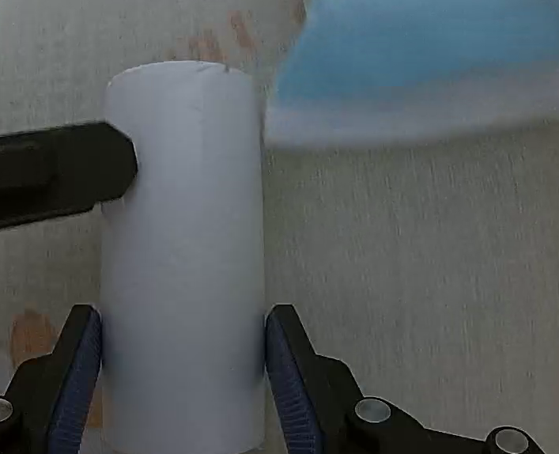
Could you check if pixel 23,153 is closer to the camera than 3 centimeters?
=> no
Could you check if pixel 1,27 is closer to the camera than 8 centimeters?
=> no
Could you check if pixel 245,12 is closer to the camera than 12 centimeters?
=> no
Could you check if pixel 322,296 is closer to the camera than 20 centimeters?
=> yes
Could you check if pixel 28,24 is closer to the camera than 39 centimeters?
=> yes
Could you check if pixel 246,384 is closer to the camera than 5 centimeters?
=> no
